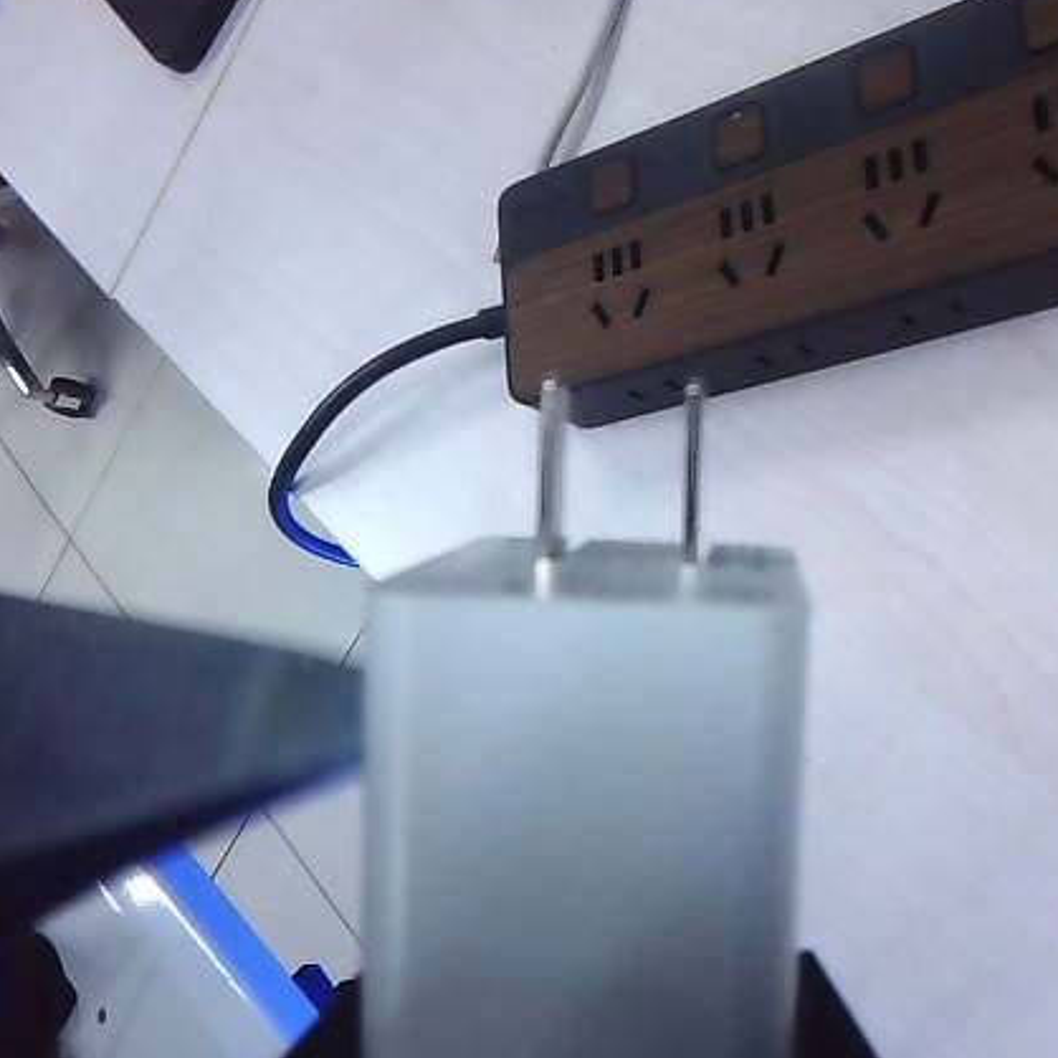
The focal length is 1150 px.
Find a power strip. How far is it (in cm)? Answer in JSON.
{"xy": [1001, 158], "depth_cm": 27.0}
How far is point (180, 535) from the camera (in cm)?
172.5
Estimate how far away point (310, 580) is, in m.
1.56
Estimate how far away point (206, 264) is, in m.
0.48
